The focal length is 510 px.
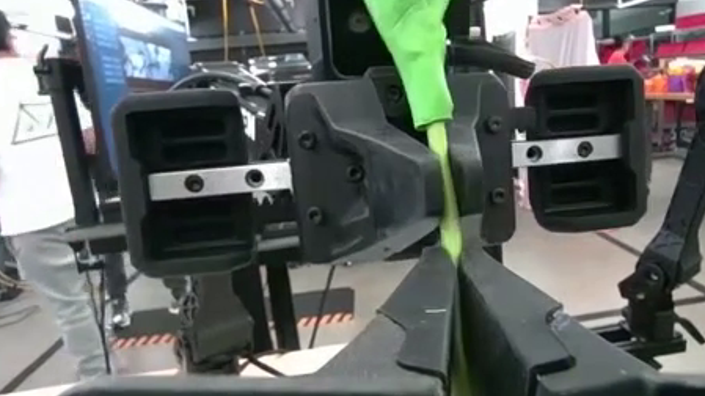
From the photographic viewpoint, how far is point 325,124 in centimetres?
16.1

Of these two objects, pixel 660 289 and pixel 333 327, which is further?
pixel 333 327

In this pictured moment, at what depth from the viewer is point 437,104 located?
0.385ft

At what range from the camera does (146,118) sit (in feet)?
0.570

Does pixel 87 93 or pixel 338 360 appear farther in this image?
pixel 87 93

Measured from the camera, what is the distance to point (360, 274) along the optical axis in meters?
3.698

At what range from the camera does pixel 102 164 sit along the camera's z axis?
1250 millimetres

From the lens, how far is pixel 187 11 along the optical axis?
520.2 cm

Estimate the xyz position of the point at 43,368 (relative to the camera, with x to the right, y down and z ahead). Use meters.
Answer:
(-1.687, 0.936, 3.001)

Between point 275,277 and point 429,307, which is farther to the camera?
point 275,277

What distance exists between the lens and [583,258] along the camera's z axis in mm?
3613

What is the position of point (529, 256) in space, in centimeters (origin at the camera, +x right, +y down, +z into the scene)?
(136.2, 45.2, 378.3)

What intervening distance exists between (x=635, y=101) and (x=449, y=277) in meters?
0.131

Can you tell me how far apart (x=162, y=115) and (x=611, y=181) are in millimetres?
163

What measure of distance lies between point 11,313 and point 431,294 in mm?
4538

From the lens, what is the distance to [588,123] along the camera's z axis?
18.1 centimetres

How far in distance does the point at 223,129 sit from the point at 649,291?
0.708 metres
